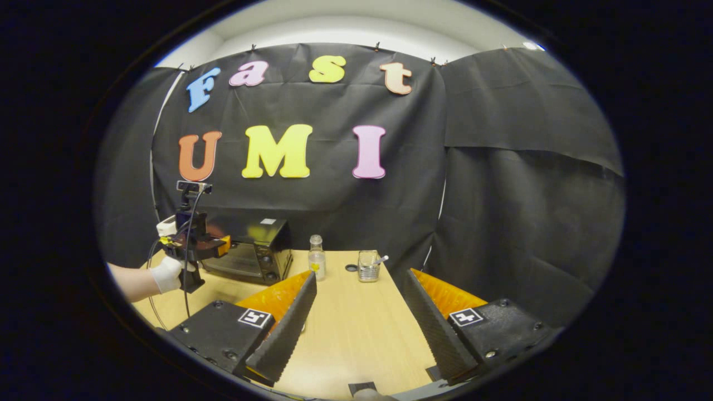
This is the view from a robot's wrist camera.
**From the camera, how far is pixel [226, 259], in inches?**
19.9 inches.

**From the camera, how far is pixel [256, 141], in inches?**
28.5 inches.

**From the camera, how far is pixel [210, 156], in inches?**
26.2 inches.

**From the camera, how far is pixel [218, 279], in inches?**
18.1 inches.

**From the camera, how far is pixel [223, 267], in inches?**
18.9 inches.

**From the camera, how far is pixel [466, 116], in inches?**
26.6 inches.

